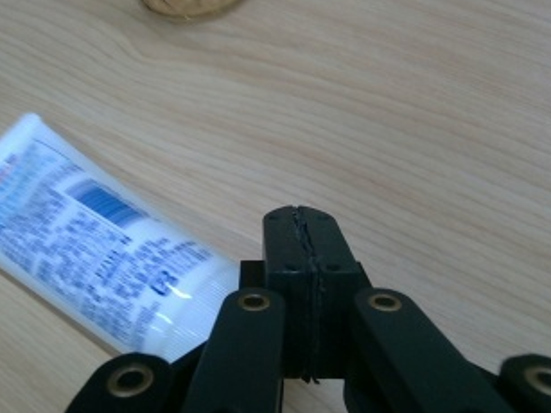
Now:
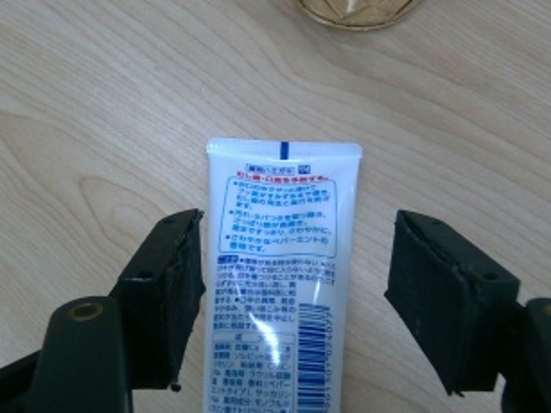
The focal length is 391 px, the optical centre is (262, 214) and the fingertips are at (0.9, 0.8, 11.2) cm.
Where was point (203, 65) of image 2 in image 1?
[67, 60]
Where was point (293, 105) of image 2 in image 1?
[141, 77]
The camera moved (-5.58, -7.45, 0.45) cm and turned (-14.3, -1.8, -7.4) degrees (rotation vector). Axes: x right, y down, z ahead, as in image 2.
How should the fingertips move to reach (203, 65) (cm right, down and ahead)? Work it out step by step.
Same point in image 1: (67, 60)
Lens distortion: small
With the camera's turn undone = (67, 60) rotated by (14.3, 1.8, 7.4) degrees = (85, -92)
Shift in y = -92 - 65 = -157 px
Pixels from centre = -92 - 214 = -306 px
Depth = (focal length * move down - pixels from centre * move ahead) / shift = (391 * (-7.45) - (-306) * 0.45) / (-157) = (-2912.95 - (-137.7)) / (-157) = -2775.25 / (-157) = 17.7 cm
Right of the camera = (x - centre x) * depth / focal length = (203 - 262) * 17.7 / 391 = -2.7 cm
Down from the camera = (y - centre y) * depth / focal length = (65 - 214) * 17.7 / 391 = -6.7 cm
From the fingertips = (right, down, depth) - fingertips = (-2.7, -6.7, 17.7) - (0.9, 0.8, 11.2) = (-3.6, -7.5, 6.5) cm
Would closing now pinch that exact spot? no
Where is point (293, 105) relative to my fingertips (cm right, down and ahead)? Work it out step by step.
Same point in image 1: (141, 77)
Lens distortion: small
With the camera's turn undone = (141, 77) rotated by (14.3, 1.8, 7.4) degrees = (167, -60)
Shift in y = -60 - 105 = -165 px
Pixels from centre = -60 - 214 = -274 px
Depth = (focal length * move down - pixels from centre * move ahead) / shift = (391 * (-7.45) - (-274) * 0.45) / (-165) = (-2912.95 - (-123.3)) / (-165) = -2789.65 / (-165) = 16.9 cm
Right of the camera = (x - centre x) * depth / focal length = (293 - 262) * 16.9 / 391 = 1.3 cm
Down from the camera = (y - centre y) * depth / focal length = (105 - 214) * 16.9 / 391 = -4.7 cm
From the fingertips = (right, down, depth) - fingertips = (1.3, -4.7, 16.9) - (0.9, 0.8, 11.2) = (0.4, -5.5, 5.7) cm
Would closing now pinch that exact spot? no
